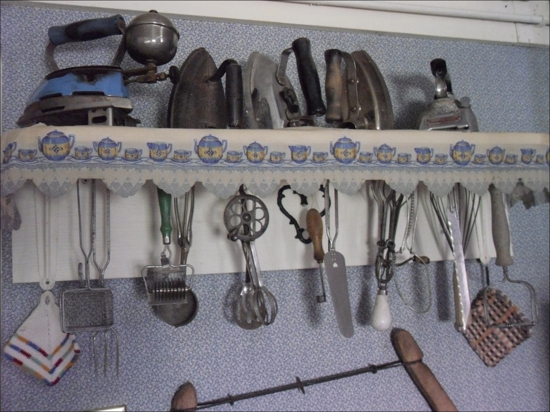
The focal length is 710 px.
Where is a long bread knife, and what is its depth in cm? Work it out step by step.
Position in the image: (458, 275)
Endpoints: (453, 212), (463, 331)
Size in pixels = sqrt((463 - 453)^2 + (331 - 212)^2) = 119 px
True size ≈ 21.1 cm
Distance from the camera = focal length * true size / size in pixels = 710 * 21.1 / 119 = 125.9 cm
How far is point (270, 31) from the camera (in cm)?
132.6
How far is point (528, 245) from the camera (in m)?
1.411
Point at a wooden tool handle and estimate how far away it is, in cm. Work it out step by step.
Position in the image: (500, 228)
Endpoints: (491, 183), (505, 266)
Size in pixels = sqrt((505 - 491)^2 + (266 - 183)^2) = 84 px
True size ≈ 14.6 cm
Distance from the camera = focal length * true size / size in pixels = 710 * 14.6 / 84 = 123.4 cm
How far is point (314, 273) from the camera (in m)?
1.298
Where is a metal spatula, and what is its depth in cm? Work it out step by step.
Position in the image: (336, 271)
Endpoints: (326, 181), (346, 337)
Size in pixels = sqrt((346 - 326)^2 + (337 - 181)^2) = 157 px
True size ≈ 26.3 cm
Distance from the camera = focal length * true size / size in pixels = 710 * 26.3 / 157 = 118.9 cm
